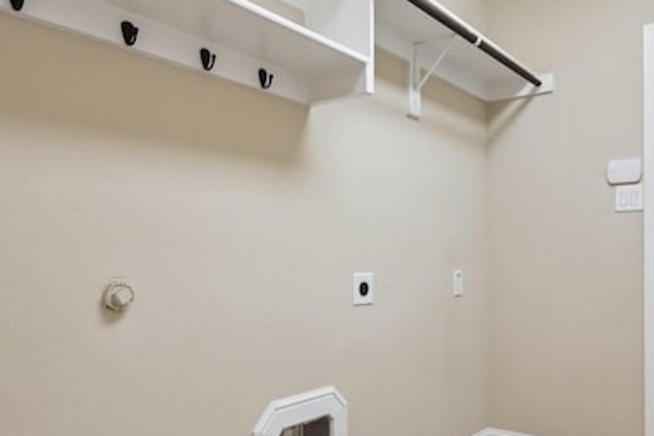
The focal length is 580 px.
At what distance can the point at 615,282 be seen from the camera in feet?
8.27

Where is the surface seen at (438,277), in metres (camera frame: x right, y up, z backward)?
(0.51, -0.27, -2.57)

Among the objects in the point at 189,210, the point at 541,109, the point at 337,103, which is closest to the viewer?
the point at 189,210

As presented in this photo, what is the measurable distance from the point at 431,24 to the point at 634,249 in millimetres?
1349

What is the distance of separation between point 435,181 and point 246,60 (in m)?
1.15

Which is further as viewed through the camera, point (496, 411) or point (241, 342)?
point (496, 411)

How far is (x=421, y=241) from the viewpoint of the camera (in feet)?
8.10

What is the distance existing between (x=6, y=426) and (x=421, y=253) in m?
1.64

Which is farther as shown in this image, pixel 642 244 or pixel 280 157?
pixel 642 244

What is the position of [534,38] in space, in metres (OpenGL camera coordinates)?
(1.05, 0.90, -2.86)

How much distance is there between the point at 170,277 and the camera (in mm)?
1550

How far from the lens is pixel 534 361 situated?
108 inches

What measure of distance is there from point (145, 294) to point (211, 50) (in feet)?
2.20

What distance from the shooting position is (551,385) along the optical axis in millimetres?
2688

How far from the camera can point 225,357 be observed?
1670 millimetres

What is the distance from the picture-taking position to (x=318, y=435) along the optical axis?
2.01 metres

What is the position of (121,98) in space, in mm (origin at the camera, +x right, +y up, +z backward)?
(-486, 283, -1475)

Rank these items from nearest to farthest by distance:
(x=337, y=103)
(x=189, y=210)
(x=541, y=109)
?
(x=189, y=210)
(x=337, y=103)
(x=541, y=109)

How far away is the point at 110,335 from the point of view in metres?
1.42

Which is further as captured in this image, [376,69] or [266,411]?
[376,69]

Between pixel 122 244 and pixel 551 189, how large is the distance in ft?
6.76

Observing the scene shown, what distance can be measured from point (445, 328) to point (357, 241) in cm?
75

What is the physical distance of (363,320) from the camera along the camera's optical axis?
2146mm
